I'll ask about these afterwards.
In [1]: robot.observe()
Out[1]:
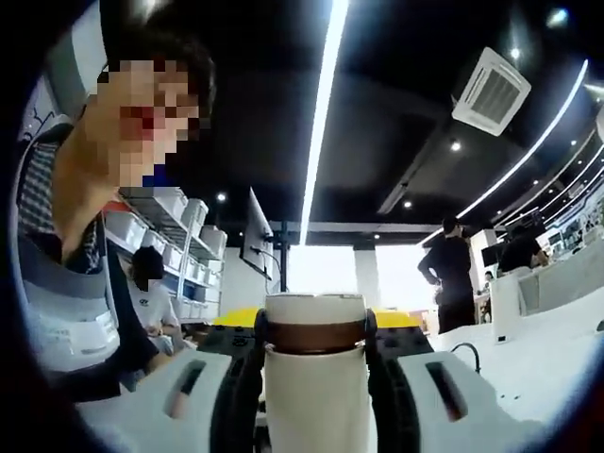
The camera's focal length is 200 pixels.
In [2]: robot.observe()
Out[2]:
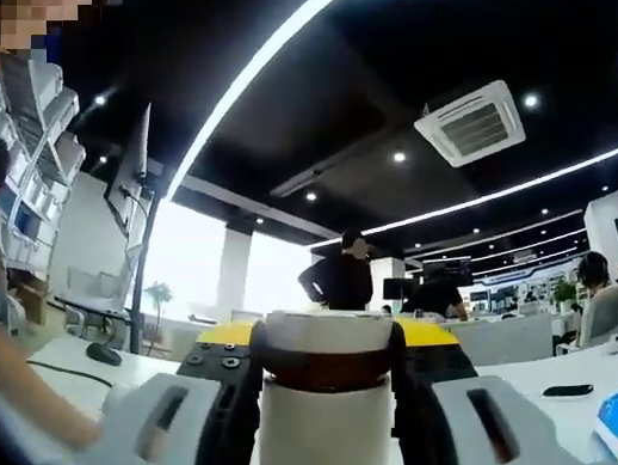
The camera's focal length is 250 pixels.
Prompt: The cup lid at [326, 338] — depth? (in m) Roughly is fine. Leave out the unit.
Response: 0.1

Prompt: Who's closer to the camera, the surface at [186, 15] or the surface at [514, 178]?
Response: surface at [186, 15]

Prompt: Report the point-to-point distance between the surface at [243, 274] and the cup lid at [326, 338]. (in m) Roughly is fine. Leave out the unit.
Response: 5.2

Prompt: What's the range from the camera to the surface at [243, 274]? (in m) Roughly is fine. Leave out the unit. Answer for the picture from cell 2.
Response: 5.0

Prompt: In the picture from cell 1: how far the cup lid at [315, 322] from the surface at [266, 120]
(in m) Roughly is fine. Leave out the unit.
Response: 2.5

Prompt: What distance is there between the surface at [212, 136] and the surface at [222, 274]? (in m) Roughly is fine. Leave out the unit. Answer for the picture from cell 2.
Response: 2.8

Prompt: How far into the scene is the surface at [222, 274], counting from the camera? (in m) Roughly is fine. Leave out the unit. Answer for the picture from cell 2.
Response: 4.7

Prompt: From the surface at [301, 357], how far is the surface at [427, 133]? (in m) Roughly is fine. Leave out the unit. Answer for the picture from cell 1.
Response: 2.9

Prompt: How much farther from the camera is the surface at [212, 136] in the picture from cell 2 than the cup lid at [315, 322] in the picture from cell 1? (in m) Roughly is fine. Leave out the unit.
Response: 2.9

